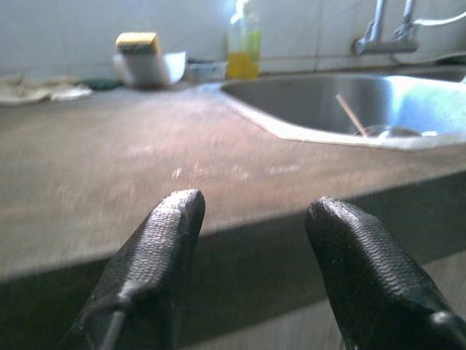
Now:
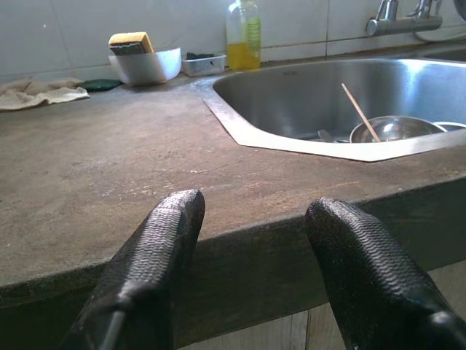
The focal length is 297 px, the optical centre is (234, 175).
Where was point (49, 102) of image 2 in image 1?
[52, 98]
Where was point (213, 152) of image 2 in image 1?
[264, 141]
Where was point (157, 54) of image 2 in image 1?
[164, 56]
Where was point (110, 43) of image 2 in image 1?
[118, 42]
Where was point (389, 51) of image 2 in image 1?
[370, 70]
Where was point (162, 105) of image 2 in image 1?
[180, 103]
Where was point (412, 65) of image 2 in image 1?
[396, 83]
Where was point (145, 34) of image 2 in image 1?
[155, 35]
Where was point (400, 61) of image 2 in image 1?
[385, 78]
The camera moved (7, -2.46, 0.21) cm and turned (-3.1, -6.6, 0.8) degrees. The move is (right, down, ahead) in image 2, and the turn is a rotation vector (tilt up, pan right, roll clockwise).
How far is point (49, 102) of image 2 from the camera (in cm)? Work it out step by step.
Match in image 1: (52, 98)
Lens distortion: small
Corrected for the turn = (52, 98) rotated by (3.1, 6.6, -0.8) degrees = (93, 88)
Parallax in x = 93 - 49 = 44 px
Pixels from centre = 93 - 234 = -141 px
Depth = (focal length · move right - pixels from centre · move ahead) / parallax = (297 · 7 - (-141) · 0.21) / 44 = (2079 - (-29.61)) / 44 = 2108.61 / 44 = 47.9 cm
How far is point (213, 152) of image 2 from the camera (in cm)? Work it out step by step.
Match in image 1: (264, 141)
Lens distortion: small
Corrected for the turn = (264, 141) rotated by (3.1, 6.6, -0.8) degrees = (299, 123)
Parallax in x = 299 - 213 = 86 px
Pixels from centre = 299 - 234 = 65 px
Depth = (focal length · move right - pixels from centre · move ahead) / parallax = (297 · 7 - 65 · 0.21) / 86 = (2079 - 13.65) / 86 = 2065.35 / 86 = 24.0 cm
